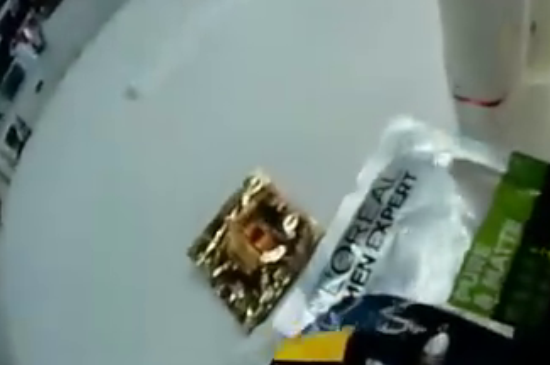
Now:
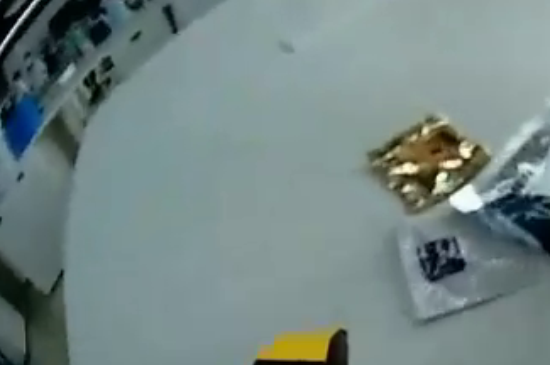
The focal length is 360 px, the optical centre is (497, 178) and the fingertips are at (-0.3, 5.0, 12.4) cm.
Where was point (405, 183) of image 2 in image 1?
[231, 287]
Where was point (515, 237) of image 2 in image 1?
out of view
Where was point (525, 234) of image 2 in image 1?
[373, 358]
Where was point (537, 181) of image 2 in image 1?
[381, 272]
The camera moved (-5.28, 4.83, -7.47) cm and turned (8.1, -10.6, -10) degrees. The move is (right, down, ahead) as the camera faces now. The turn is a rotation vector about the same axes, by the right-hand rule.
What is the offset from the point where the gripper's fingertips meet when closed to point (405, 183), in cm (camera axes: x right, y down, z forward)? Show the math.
Match in image 1: (231, 287)
Lens distortion: too large to triangulate
Depth ≈ 21.9 cm
Right of the camera ≈ -5.8 cm
Down from the camera ≈ 0.3 cm
Offset = (right, down, depth) - fingertips = (-5.8, 0.3, 21.9) - (-0.3, 5.0, 12.4) = (-5.5, -4.7, 9.5) cm
Between the fingers? no
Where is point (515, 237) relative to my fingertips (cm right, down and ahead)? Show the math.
Match in image 1: out of view, so can't triangulate
Depth ≈ 18.9 cm
Right of the camera = (x - centre x) · depth / focal length = (515 - 497) · 18.9 / 360 = 0.9 cm
Down from the camera = (y - centre y) · depth / focal length = (237 - 178) · 18.9 / 360 = 3.1 cm
Offset = (right, down, depth) - fingertips = (0.9, 3.1, 18.9) - (-0.3, 5.0, 12.4) = (1.2, -1.9, 6.5) cm
Between the fingers? no
